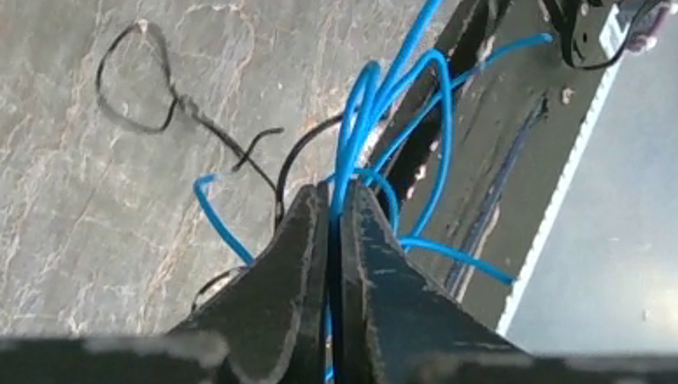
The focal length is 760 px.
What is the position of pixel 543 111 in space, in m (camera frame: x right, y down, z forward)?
(0.123, -0.049, 0.451)

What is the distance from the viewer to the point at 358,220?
12.1 cm

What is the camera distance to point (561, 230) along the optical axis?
0.485 metres

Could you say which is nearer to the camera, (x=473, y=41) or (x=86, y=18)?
(x=86, y=18)

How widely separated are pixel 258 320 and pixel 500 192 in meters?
0.358

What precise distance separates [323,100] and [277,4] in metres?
0.048

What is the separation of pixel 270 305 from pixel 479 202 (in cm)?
34.0

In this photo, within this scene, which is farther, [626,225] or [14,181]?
[626,225]

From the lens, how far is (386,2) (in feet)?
1.137

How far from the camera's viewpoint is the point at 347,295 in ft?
0.305

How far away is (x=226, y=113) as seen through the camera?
0.288m

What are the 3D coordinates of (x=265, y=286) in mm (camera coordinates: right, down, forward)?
(-9, 11, 95)

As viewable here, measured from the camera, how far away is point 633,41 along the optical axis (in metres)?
0.537

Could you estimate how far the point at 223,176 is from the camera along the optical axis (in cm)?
29.1

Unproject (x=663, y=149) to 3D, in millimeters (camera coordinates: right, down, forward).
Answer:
(259, -34, 601)

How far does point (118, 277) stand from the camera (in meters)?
0.264

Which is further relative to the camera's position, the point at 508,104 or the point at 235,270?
the point at 508,104

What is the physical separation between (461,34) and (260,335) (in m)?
0.339

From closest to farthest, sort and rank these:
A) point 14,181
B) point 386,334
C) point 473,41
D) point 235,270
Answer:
point 386,334, point 14,181, point 235,270, point 473,41

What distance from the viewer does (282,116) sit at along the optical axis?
30.9 centimetres

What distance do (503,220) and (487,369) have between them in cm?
40.9

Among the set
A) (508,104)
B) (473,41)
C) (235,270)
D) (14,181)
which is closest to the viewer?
(14,181)

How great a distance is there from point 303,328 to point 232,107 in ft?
0.705
